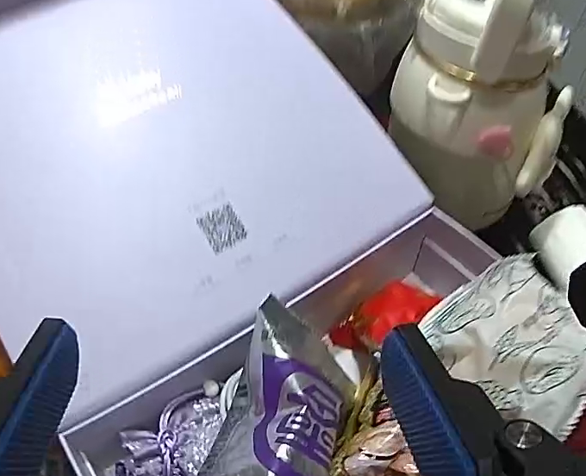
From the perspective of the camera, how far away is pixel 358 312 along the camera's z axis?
268 millimetres

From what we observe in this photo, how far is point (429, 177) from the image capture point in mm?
306

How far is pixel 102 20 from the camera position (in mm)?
267

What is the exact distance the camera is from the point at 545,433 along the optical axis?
0.079 m

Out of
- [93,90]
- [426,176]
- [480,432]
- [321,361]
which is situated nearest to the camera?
[480,432]

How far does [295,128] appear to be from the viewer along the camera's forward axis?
0.899ft

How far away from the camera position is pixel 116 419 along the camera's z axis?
208mm

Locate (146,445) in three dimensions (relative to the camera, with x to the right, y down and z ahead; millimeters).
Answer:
(-61, 91, 211)

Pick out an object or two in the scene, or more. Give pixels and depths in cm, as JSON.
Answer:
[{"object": "white roll", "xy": [572, 247], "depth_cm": 30.6}]

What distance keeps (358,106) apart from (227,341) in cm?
15.0

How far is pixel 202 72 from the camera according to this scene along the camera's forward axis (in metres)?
0.272

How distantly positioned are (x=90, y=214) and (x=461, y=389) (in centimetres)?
18.6

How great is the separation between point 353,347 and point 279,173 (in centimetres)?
9.9

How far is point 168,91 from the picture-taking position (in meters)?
0.262

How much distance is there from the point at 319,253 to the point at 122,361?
10.4 centimetres

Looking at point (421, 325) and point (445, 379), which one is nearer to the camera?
point (445, 379)

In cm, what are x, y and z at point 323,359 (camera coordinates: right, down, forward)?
(1.4, 5.1, 22.1)

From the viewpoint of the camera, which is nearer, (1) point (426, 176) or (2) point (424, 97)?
(2) point (424, 97)
